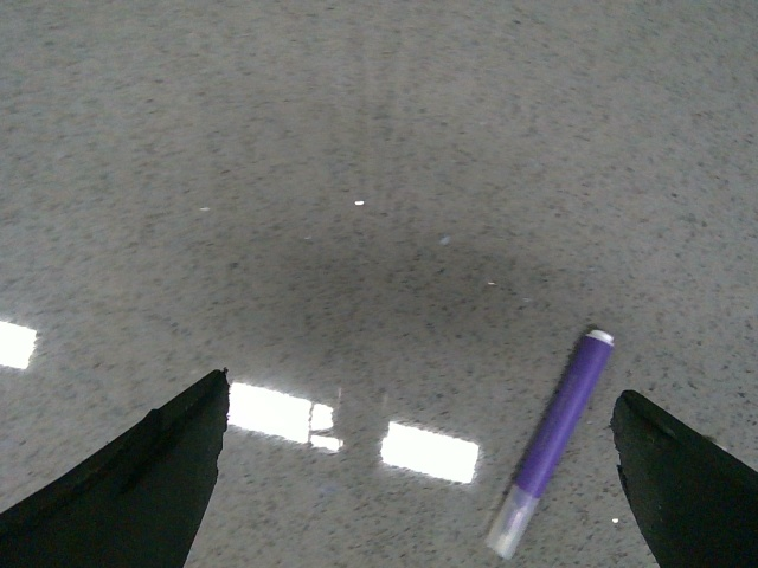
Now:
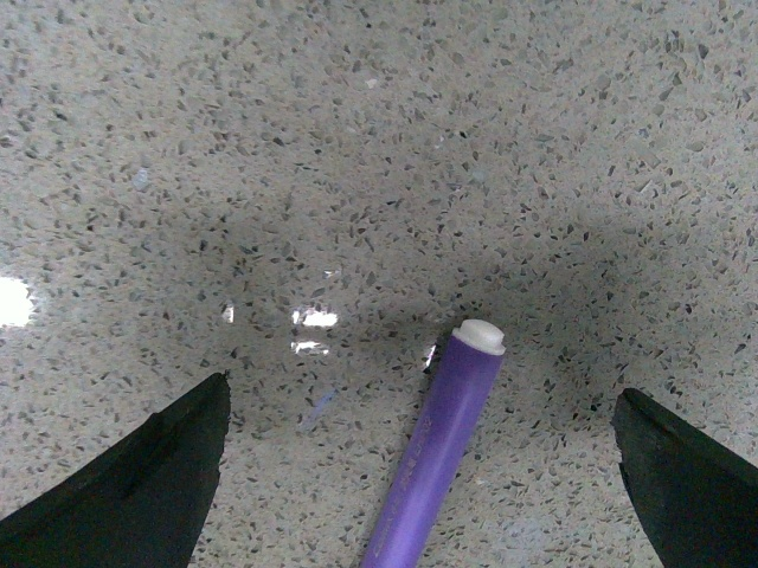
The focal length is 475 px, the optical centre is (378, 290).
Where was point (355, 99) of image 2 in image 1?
[548, 223]
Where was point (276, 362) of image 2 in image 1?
[496, 339]
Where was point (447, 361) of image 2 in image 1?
[584, 344]
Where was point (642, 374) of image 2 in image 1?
[674, 370]
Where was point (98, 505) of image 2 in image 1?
on the gripper
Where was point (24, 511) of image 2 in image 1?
on the gripper
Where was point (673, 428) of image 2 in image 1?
on the gripper
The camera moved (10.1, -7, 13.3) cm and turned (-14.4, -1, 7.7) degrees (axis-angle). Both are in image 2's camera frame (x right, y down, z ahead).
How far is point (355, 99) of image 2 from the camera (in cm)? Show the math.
Match in image 1: (548, 223)
Lens distortion: small
With the camera's turn undone = (548, 223) rotated by (14.4, 1, -7.7) degrees = (551, 68)
Parallax in x = 551 − 355 = 196 px
Pixels from centre = 551 − 378 = 173 px
Depth = (focal length × move right − pixels from centre × move ahead) / parallax = (475 × 10.1 − 173 × 13.3) / 196 = (4797.5 − 2300.9) / 196 = 2496.6 / 196 = 12.7 cm
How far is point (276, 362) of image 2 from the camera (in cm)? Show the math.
Match in image 1: (496, 339)
Lens distortion: small
With the camera's turn undone = (496, 339) rotated by (14.4, 1, -7.7) degrees = (504, 202)
Parallax in x = 504 − 276 = 228 px
Pixels from centre = 504 − 378 = 126 px
Depth = (focal length × move right − pixels from centre × move ahead) / parallax = (475 × 10.1 − 126 × 13.3) / 228 = (4797.5 − 1675.8) / 228 = 3121.7 / 228 = 13.7 cm
